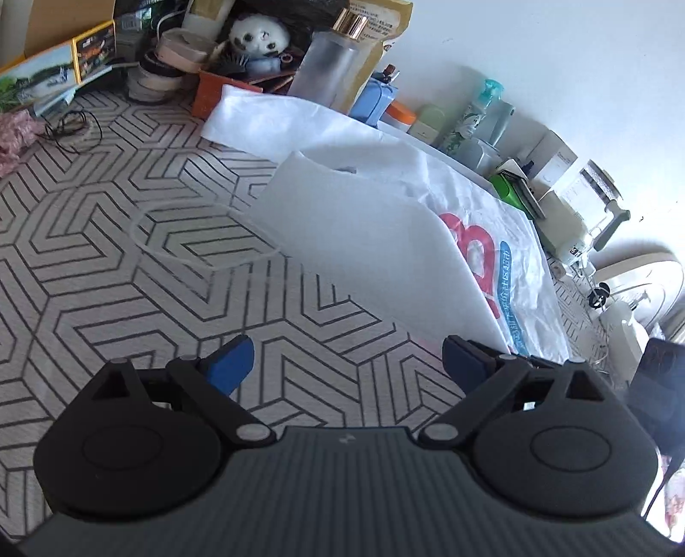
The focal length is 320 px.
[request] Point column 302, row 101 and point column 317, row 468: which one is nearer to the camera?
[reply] point column 317, row 468
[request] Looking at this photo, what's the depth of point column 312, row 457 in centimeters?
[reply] 5.0
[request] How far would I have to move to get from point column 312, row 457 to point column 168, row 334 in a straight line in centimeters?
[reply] 16.2
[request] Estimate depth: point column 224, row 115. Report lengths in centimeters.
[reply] 27.6
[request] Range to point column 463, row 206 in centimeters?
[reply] 39.5
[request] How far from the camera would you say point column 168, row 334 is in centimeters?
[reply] 17.4
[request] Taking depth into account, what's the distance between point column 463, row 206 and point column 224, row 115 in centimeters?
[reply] 30.7
